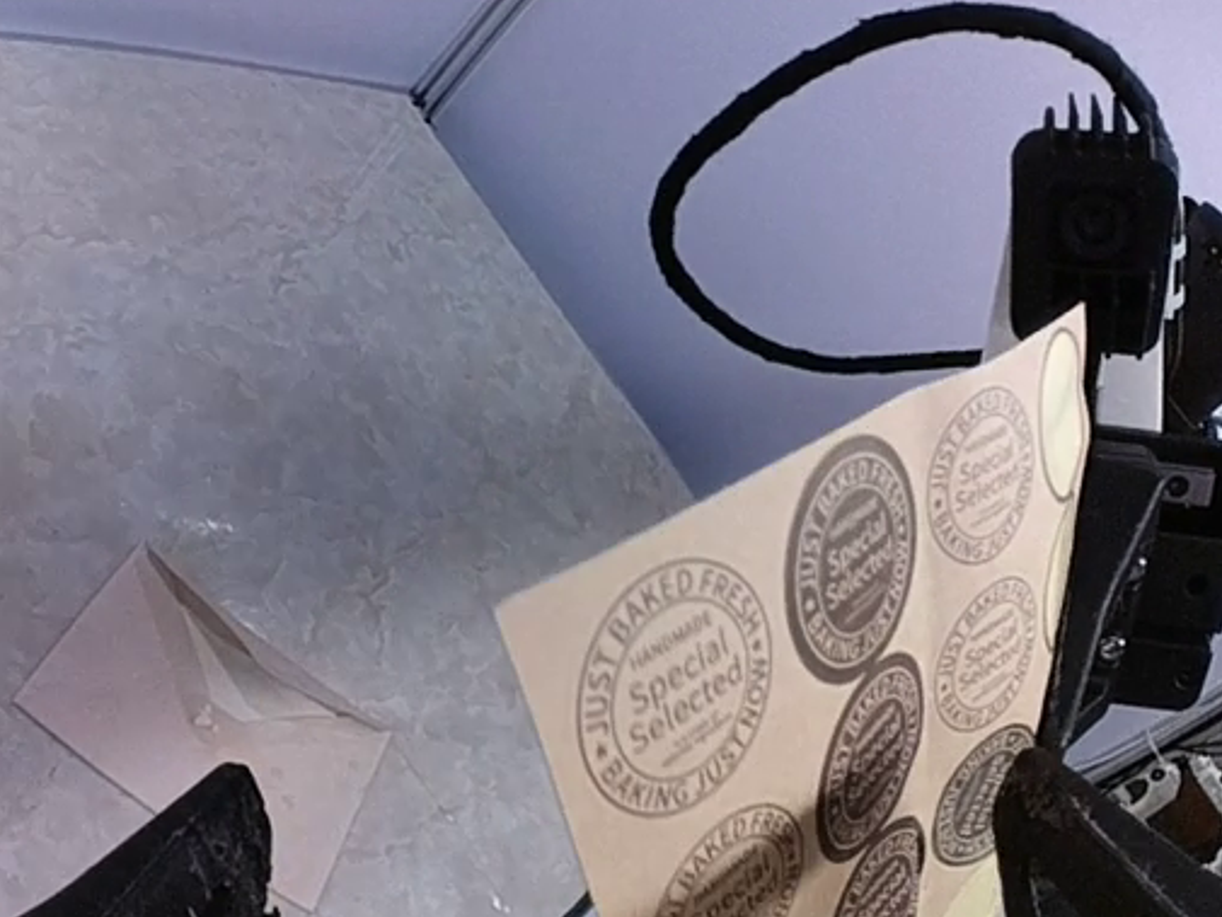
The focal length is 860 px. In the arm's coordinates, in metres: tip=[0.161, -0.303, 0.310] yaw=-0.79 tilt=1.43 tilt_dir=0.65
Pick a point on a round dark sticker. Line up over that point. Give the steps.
Round dark sticker: at (850, 535)
Spot straight below the gripper: (630, 814)
Error right in the picture ~ -0.001 m
Error up in the picture ~ 0.017 m
Picture right, in the arm's axes = (cos(yaw), sin(yaw)) = (cos(-0.79), sin(-0.79)) = (0.704, -0.710)
Picture up, in the arm's axes = (-sin(yaw), cos(yaw)) = (0.710, 0.704)
Move = error right * picture right + error up * picture up = -0.001 * (0.704, -0.710) + 0.017 * (0.710, 0.704) = (0.011, 0.013) m
Goal = tip + move = (0.161, -0.303) + (0.011, 0.013) = (0.172, -0.290) m
Length of the move = sqrt(0.011**2 + 0.013**2) = 0.017 m
Lined up before the move (within 0.02 m)? 0.017 < 0.02, so yes
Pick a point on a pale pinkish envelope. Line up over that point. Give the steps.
Pale pinkish envelope: at (158, 685)
Spot straight below the gripper: (630, 814)
Error right in the picture ~ -0.018 m
Error up in the picture ~ 0.144 m
Picture right, in the arm's axes = (cos(yaw), sin(yaw)) = (cos(-0.79), sin(-0.79)) = (0.704, -0.710)
Picture up, in the arm's axes = (-sin(yaw), cos(yaw)) = (0.710, 0.704)
Move = error right * picture right + error up * picture up = -0.018 * (0.704, -0.710) + 0.144 * (0.710, 0.704) = (0.090, 0.114) m
Goal = tip + move = (0.161, -0.303) + (0.090, 0.114) = (0.251, -0.189) m
Length of the move = sqrt(0.090**2 + 0.114**2) = 0.145 m
Lined up before the move (within 0.02 m)? 0.145 >= 0.02, so no
